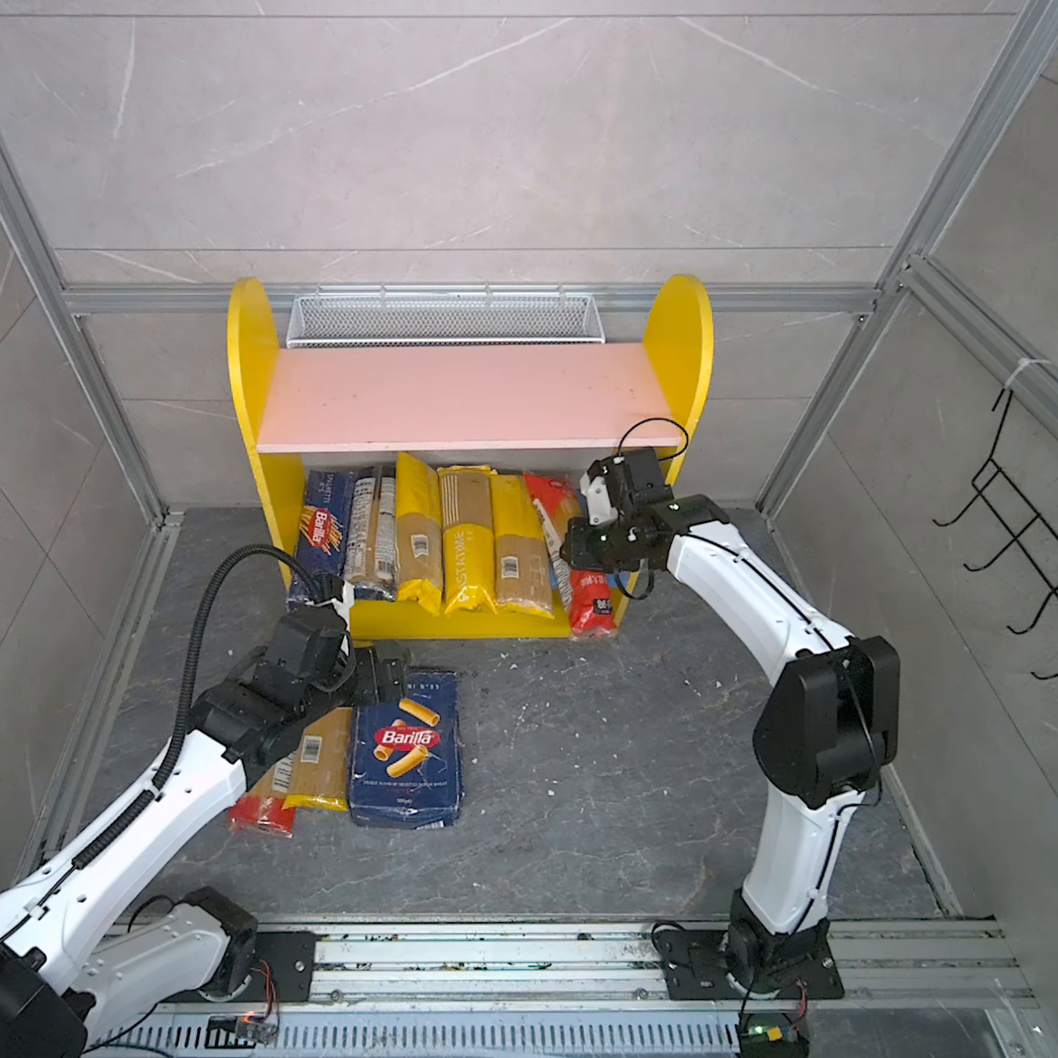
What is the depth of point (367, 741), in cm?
86.5
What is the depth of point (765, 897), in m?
0.639
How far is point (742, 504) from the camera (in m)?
1.268
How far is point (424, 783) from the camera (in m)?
0.835
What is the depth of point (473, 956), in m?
0.765
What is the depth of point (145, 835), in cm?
45.7
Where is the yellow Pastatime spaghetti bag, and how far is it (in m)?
(468, 494), 1.023 m
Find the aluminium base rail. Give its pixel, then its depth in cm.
(374, 975), 76.0 cm
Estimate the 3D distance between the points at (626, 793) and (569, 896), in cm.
16.0
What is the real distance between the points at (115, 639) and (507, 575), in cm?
68.7
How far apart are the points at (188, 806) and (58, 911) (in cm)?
9.8
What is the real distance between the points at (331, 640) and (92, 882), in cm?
25.5
